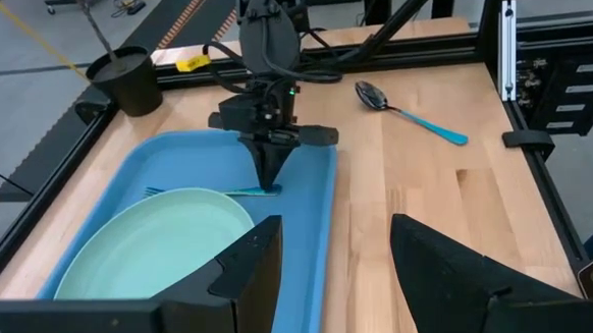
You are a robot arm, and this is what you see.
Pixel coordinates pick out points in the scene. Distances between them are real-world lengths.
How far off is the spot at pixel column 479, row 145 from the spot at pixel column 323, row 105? 25.5 cm.
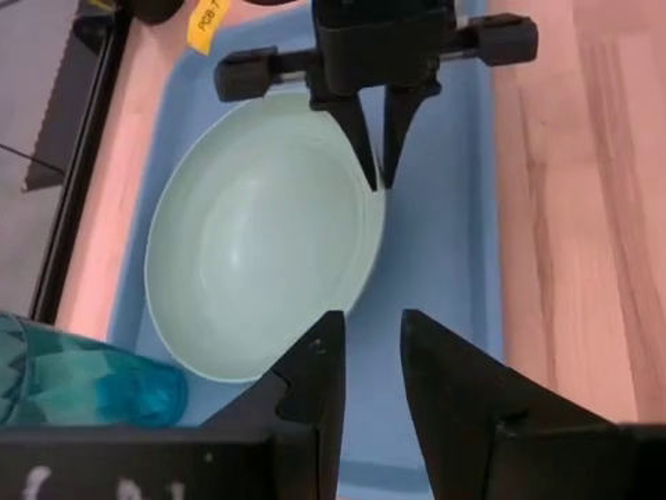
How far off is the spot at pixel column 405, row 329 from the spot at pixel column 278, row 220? 32.2 cm.
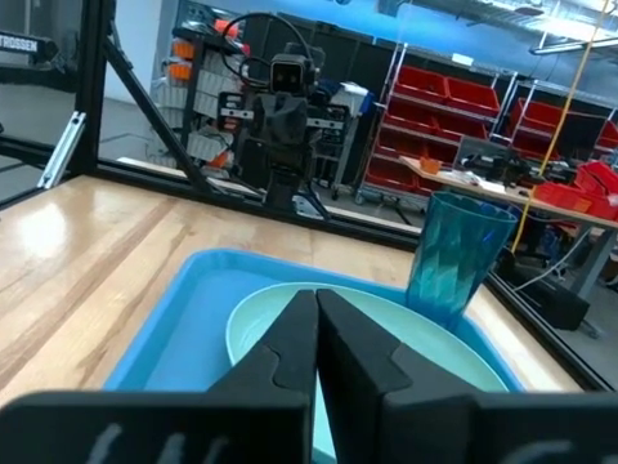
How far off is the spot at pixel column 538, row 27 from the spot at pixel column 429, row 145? 180.9 cm.
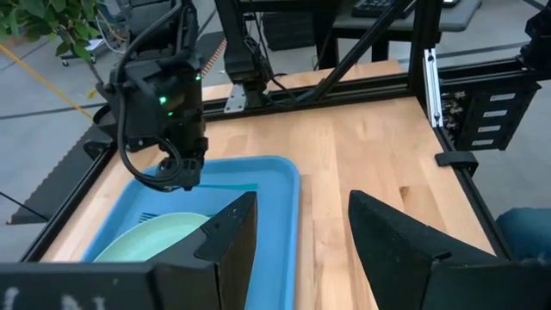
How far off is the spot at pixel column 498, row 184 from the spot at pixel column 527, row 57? 98.9 cm.
